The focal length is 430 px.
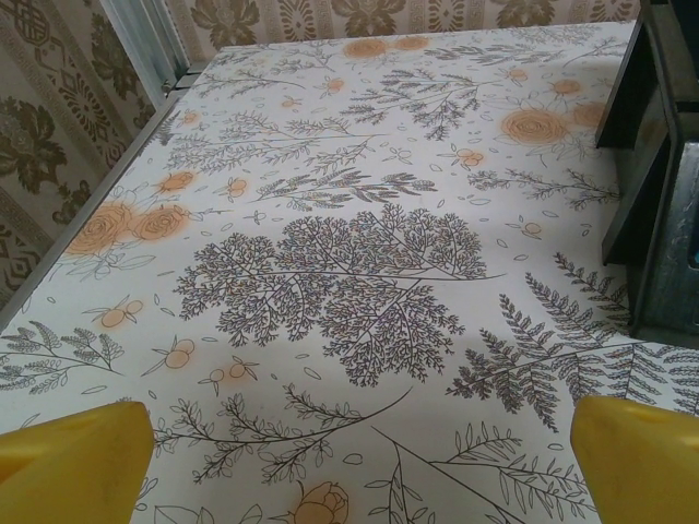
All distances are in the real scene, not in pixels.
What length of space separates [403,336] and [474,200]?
3.74 inches

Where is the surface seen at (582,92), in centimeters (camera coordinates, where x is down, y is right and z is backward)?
(-11.8, 15.9, -29.2)

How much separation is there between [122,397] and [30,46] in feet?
0.961

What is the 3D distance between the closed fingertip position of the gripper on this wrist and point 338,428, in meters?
0.075

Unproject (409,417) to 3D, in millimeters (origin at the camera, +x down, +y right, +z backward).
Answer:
(59, 21, -162)

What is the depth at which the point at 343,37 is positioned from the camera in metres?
0.416

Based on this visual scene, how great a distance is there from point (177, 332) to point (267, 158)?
0.135 m

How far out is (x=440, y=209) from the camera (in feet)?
0.768

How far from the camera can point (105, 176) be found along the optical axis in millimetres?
386

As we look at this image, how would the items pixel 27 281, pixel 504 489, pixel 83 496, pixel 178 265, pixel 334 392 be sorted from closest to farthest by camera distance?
pixel 83 496, pixel 504 489, pixel 334 392, pixel 178 265, pixel 27 281

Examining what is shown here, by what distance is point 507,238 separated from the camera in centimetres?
21.4

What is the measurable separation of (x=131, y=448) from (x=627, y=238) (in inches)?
7.45

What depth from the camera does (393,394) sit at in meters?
0.169

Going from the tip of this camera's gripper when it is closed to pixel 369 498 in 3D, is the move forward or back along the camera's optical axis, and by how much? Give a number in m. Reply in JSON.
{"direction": "forward", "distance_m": 0.052}

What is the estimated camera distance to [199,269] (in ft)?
0.744

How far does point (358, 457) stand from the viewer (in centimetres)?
15.5

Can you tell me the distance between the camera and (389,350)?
0.182m

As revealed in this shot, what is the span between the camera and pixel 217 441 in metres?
0.165

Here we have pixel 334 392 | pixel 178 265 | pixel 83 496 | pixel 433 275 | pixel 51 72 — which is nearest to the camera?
pixel 83 496

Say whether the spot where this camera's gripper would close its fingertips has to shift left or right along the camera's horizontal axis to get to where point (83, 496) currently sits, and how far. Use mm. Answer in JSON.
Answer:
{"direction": "left", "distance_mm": 48}

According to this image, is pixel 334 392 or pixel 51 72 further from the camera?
pixel 51 72

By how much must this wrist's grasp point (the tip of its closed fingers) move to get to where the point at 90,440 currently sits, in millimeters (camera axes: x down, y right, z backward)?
(-3, -48, 19)

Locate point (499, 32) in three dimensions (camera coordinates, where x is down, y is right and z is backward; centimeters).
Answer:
(-20.1, 12.8, -36.8)

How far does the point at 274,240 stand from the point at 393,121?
128 millimetres

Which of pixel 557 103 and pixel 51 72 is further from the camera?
pixel 51 72

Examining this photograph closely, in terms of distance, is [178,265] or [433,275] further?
[178,265]

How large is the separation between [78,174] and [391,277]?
303mm
